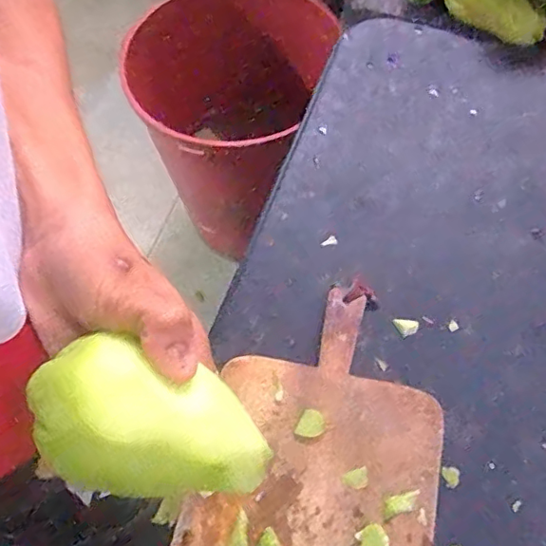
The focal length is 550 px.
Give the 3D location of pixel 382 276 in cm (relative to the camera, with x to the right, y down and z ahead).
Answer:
(13.0, 0.5, 64.1)

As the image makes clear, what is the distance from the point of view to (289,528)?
0.51 metres

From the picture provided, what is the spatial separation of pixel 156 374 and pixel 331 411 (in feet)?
1.12

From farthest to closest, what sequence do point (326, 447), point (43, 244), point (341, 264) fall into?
point (341, 264)
point (326, 447)
point (43, 244)

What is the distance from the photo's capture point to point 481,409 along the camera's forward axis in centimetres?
57.3

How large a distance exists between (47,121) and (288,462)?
1.218ft

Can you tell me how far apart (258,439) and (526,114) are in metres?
0.66

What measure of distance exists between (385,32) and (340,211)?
305 millimetres

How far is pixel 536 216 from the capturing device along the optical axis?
66.4cm

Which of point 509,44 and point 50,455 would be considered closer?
point 50,455

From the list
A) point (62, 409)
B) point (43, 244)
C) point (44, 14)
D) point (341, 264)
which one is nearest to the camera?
point (62, 409)

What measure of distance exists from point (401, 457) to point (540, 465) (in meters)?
0.15

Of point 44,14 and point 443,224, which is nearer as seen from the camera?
point 44,14

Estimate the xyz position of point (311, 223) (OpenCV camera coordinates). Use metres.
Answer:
(0.049, -0.060, 0.674)

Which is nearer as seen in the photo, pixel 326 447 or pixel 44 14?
pixel 44 14

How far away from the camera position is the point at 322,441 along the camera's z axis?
1.778ft

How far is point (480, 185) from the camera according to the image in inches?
26.78

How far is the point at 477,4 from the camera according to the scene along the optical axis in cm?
78.5

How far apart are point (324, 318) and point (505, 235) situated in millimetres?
256

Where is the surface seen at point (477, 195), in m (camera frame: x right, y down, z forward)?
(0.256, -0.097, 0.676)

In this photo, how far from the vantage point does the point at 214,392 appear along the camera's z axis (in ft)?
0.84

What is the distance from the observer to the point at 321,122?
736 mm

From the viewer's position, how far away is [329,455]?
53.5 centimetres
